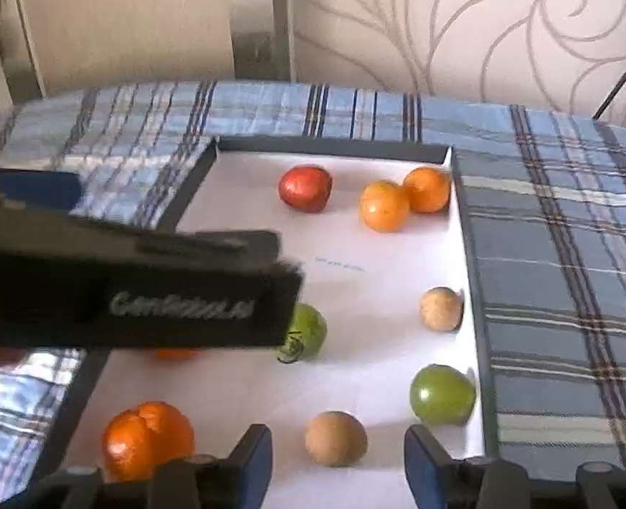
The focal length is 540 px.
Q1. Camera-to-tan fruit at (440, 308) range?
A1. roughly 269mm

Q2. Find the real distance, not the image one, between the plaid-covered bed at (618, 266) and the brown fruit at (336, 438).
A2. roughly 236mm

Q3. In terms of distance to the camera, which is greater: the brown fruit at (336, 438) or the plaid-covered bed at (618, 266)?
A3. the plaid-covered bed

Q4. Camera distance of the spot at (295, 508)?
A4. roughly 205mm

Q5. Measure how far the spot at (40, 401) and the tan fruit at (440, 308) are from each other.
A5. roughly 219mm

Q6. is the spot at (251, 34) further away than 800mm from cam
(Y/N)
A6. N

